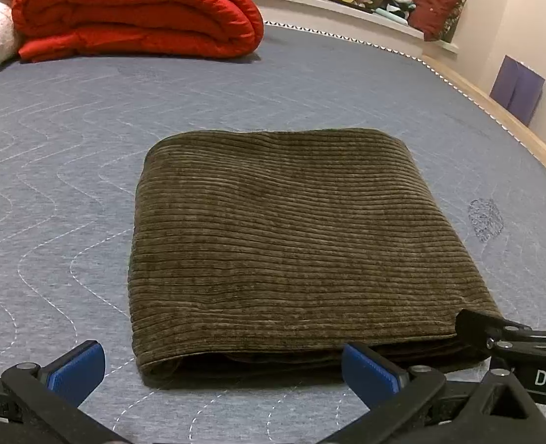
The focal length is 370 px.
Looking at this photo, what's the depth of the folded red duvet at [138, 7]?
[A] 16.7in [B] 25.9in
B
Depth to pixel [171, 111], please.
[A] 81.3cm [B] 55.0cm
B
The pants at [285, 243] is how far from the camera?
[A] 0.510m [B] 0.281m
B
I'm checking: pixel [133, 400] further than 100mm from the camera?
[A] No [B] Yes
B
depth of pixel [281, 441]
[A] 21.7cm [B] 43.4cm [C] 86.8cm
A
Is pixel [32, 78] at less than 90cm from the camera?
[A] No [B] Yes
B
